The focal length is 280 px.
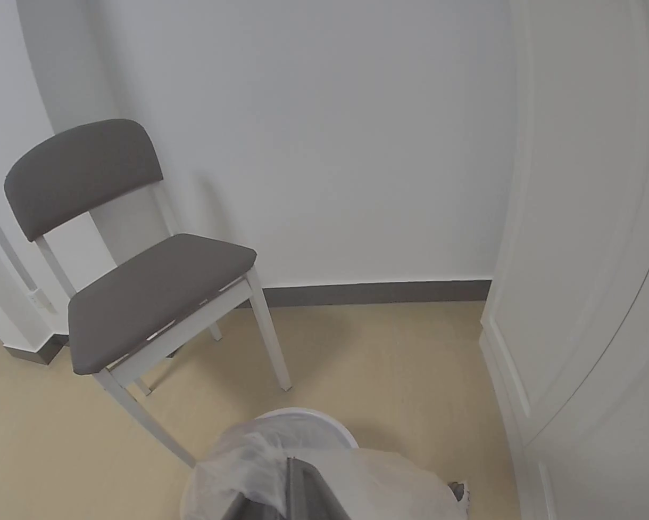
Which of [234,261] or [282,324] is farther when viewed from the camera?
[282,324]

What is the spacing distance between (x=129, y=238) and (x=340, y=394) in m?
0.807

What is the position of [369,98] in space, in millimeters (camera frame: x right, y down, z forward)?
(129, -431, 710)

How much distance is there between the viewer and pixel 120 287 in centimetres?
47.8

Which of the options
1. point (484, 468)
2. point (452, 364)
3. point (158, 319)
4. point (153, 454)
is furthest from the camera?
point (452, 364)

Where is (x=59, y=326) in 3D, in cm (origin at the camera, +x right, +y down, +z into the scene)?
(-124.9, 25.1, 91.2)

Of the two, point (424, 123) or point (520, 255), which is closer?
point (520, 255)

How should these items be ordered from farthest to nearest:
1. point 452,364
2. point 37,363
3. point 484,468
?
point 37,363, point 452,364, point 484,468

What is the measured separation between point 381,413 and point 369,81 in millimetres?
855

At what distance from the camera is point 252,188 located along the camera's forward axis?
0.853 meters

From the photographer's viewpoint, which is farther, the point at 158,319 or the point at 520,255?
the point at 520,255

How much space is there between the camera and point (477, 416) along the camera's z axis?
590 mm

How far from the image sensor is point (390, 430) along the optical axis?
0.588 metres

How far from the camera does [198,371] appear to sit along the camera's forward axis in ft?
2.662

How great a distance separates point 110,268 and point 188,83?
601 mm

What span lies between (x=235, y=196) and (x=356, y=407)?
731 millimetres

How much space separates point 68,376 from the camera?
2.648 ft

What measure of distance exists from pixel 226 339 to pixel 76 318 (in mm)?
584

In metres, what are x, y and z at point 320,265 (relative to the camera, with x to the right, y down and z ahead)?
(-0.013, 0.019, 0.972)

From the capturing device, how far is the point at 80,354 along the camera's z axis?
30.6cm

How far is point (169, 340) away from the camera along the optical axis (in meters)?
0.410

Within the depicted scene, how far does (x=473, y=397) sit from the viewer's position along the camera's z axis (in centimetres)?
64.0

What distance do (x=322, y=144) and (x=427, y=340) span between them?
2.187 ft
